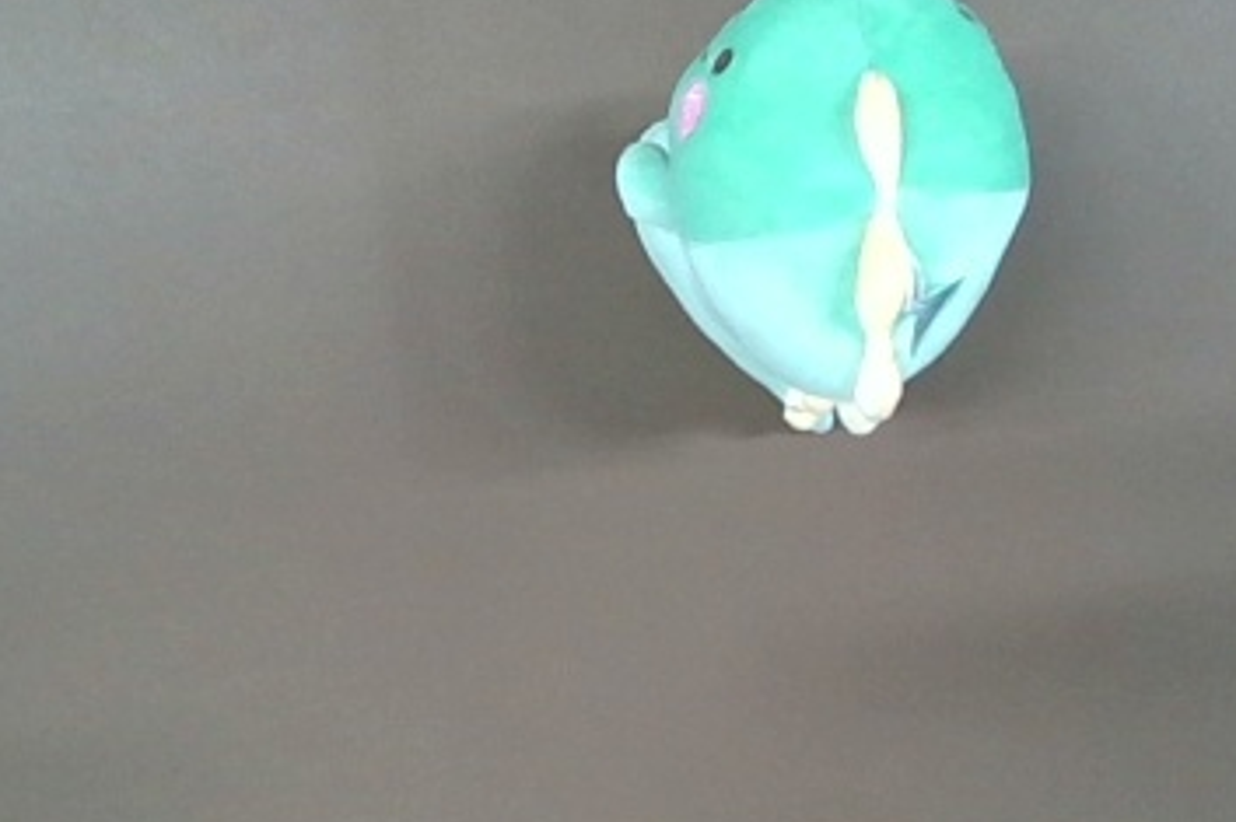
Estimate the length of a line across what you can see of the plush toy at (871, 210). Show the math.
Actual size ≈ 10.8 cm
Edges: (693, 61), (980, 302)
Size in the image = sqrt((980 - 693)^2 + (302 - 61)^2) = 375 px
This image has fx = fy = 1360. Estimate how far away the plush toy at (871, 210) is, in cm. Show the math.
Distance = focal length * actual size / size in the image = 1360 * 10.8 / 375 = 39.2 cm
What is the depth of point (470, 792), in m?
0.591
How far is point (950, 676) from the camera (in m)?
0.579
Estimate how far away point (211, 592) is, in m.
0.573
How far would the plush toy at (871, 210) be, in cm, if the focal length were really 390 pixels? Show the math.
Distance = focal length * actual size / size in the image = 390 * 10.8 / 375 = 11.2 cm
